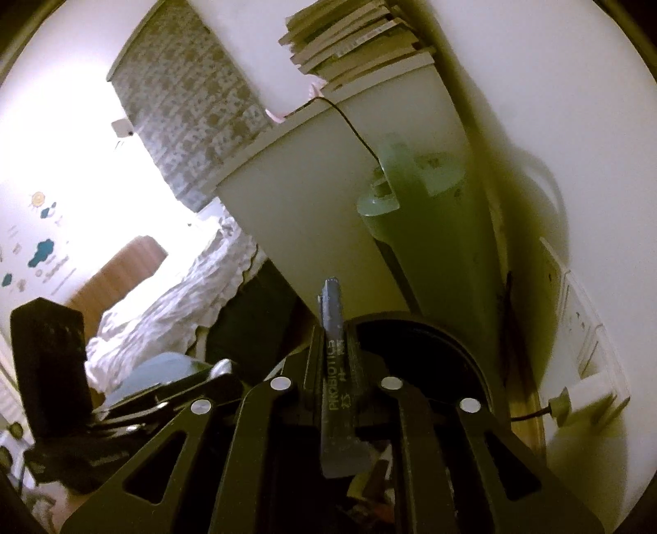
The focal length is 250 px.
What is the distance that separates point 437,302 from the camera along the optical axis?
1.284ft

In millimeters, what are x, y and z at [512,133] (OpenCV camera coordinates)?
(256, -197, 247)

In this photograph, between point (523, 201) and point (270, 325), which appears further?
point (270, 325)

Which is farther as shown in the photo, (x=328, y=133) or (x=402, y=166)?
(x=328, y=133)

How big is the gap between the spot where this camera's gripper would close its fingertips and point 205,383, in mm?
77

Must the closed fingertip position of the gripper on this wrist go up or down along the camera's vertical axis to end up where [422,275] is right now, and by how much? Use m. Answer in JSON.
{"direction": "up", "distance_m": 0.036}

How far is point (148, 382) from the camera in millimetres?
337

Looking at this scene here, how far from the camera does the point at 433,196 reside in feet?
0.91

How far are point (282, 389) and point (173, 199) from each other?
2633 millimetres

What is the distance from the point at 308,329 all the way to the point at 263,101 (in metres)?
1.52

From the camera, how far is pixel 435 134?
0.40 m

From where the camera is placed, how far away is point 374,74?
35.0 centimetres

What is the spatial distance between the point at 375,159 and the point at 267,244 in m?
0.35

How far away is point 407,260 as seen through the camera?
348 millimetres

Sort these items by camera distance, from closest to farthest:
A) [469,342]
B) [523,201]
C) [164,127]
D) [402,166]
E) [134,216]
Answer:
[469,342]
[402,166]
[523,201]
[164,127]
[134,216]

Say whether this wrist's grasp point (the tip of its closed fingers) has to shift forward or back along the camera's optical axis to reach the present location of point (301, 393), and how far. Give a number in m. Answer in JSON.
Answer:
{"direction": "back", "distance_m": 0.048}

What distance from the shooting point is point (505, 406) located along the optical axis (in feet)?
0.45

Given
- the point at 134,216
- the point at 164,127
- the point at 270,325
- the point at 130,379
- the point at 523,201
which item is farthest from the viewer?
the point at 134,216

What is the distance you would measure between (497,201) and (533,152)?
254mm

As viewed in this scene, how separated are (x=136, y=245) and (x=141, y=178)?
2.498 feet

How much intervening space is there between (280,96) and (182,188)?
49.25 inches

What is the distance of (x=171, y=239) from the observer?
2.46 m

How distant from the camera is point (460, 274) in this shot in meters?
0.36

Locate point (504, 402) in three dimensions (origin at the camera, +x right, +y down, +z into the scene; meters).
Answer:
(0.130, 0.096, 0.139)

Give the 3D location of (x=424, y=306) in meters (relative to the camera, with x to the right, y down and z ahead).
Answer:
(0.156, 0.052, 0.399)

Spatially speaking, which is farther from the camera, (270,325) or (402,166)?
(270,325)

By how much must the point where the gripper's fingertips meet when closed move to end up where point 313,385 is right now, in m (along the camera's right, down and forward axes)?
(-0.007, 0.003, -0.045)
